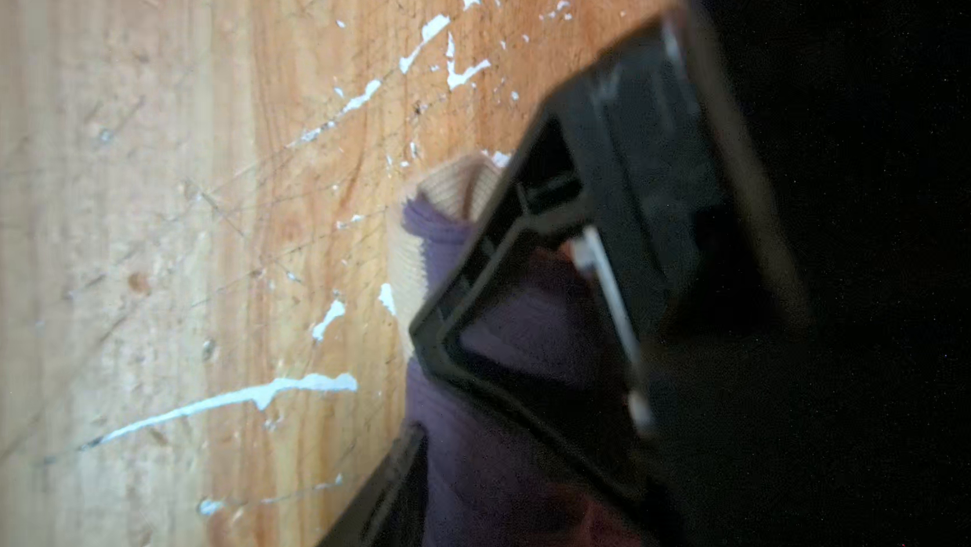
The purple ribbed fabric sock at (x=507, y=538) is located 0.7 in from the end effector's fingertips.
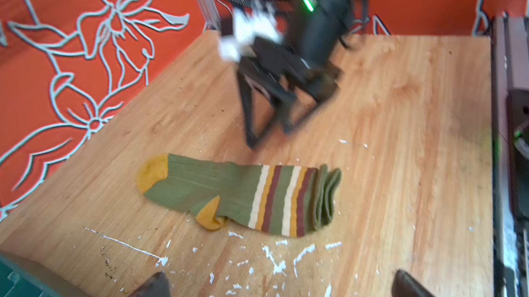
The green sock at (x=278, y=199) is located 8.4 in from the end effector's fingertips.
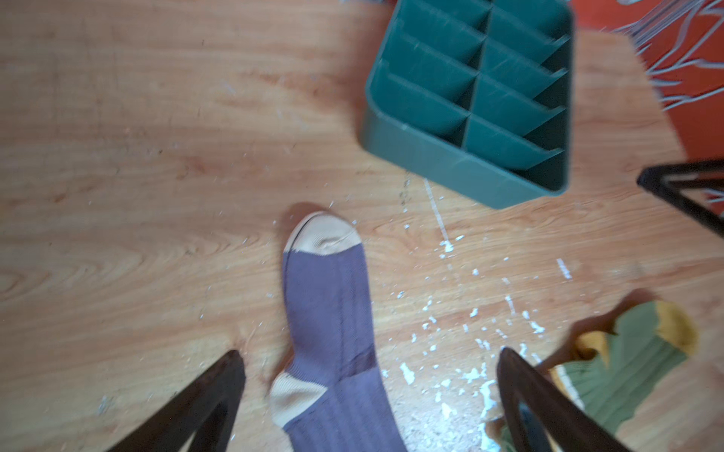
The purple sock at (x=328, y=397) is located 7.1 in from the end effector's fingertips.
